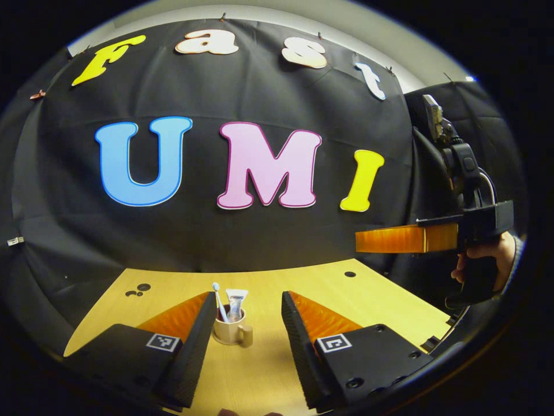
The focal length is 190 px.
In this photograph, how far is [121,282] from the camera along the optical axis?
471 mm

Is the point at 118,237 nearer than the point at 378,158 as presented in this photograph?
Yes

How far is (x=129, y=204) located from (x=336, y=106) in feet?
2.785

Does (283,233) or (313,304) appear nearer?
(313,304)

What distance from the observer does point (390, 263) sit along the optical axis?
0.897 metres

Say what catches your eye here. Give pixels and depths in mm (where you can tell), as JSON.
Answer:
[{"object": "pale wooden desk", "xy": [389, 312], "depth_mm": 458}, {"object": "white-and-grey toothpaste tube", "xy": [235, 303]}]

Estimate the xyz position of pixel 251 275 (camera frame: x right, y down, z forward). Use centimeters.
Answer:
(-9.7, 31.9, 71.5)

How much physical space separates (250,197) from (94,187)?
0.545 metres

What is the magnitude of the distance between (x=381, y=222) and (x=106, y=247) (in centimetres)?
125.2

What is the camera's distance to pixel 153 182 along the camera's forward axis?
1.504 ft

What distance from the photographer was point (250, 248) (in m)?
0.674

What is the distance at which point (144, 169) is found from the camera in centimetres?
43.6

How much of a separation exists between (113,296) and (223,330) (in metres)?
0.450

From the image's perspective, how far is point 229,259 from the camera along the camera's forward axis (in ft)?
2.214

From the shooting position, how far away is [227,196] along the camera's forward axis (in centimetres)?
56.7

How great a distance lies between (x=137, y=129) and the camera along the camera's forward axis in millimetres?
391

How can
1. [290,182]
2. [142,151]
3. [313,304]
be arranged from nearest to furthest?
[313,304], [142,151], [290,182]

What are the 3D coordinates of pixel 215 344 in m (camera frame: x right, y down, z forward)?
(-0.140, 0.395, 0.332)
